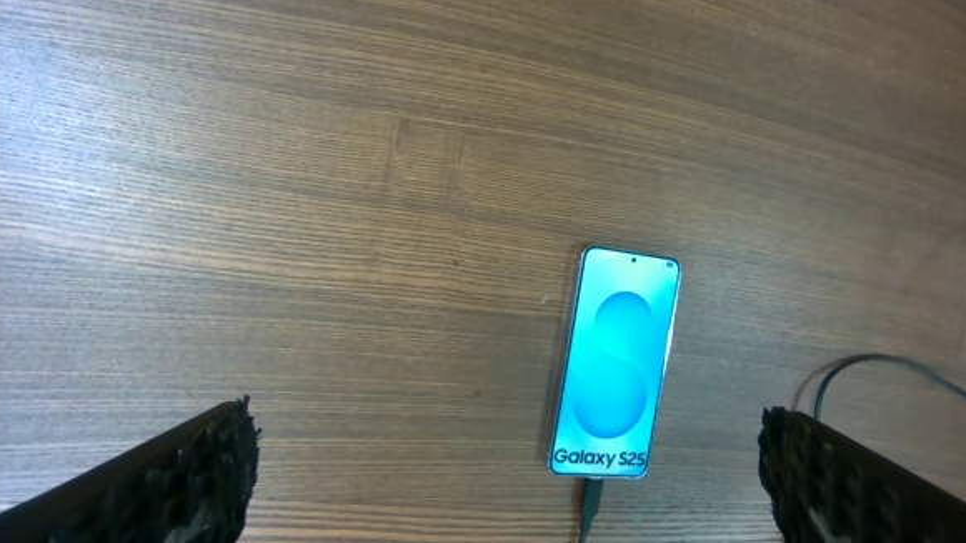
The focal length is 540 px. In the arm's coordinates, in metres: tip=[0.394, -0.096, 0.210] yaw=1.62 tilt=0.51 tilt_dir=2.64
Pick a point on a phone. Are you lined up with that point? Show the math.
Phone: at (627, 278)
Spot straight below the gripper: (405, 292)
Offset right in the picture ≈ 0.137 m
Offset up in the picture ≈ 0.007 m
Picture right, in the arm's axes = (cos(yaw), sin(yaw)) = (cos(1.62), sin(1.62)) = (-0.049, 0.999)
Picture up, in the arm's axes = (-sin(yaw), cos(yaw)) = (-0.999, -0.049)
Move = offset right × picture right + offset up × picture up = 0.137 × (-0.049, 0.999) + 0.007 × (-0.999, -0.049) = (-0.014, 0.137) m
Goal = tip + move = (0.394, -0.096) + (-0.014, 0.137) = (0.380, 0.041) m
Length of the move = √((-0.014)² + 0.137²) = 0.138 m
Lined up (within 0.02 m)? 0.138 ≥ 0.02, so no
